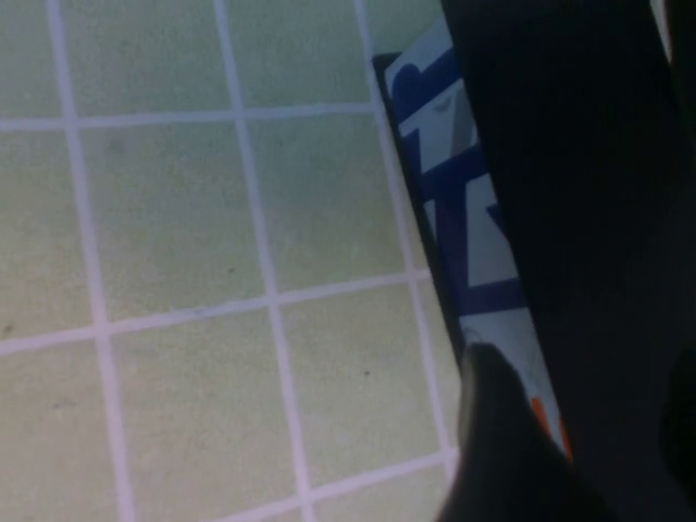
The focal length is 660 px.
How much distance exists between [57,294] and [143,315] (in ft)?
0.060

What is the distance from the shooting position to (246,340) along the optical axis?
0.519ft

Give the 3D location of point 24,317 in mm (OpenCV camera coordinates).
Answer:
(-68, 9, 142)

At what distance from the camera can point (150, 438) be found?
0.147 m

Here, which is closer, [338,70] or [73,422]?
[73,422]

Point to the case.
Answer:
[468,218]

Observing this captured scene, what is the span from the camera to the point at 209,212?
16.0 centimetres

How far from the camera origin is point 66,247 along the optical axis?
0.482 ft

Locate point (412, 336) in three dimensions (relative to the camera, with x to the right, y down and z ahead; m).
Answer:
(0.018, 0.016, 0.175)

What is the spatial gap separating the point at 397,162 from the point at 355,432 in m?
0.073

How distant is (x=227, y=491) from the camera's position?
15.1cm

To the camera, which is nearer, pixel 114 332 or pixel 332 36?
pixel 114 332

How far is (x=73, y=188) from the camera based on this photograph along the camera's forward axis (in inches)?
5.89

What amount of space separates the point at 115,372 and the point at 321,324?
0.163 feet

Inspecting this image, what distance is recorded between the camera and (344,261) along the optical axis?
171 mm

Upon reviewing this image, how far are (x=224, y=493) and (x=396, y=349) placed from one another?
55mm

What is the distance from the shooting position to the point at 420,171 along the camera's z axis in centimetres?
17.9
